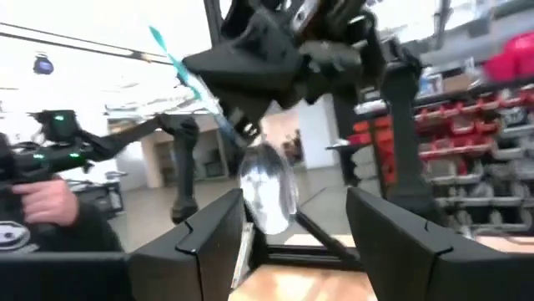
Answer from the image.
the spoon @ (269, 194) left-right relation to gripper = left
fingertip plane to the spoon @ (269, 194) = 4 centimeters
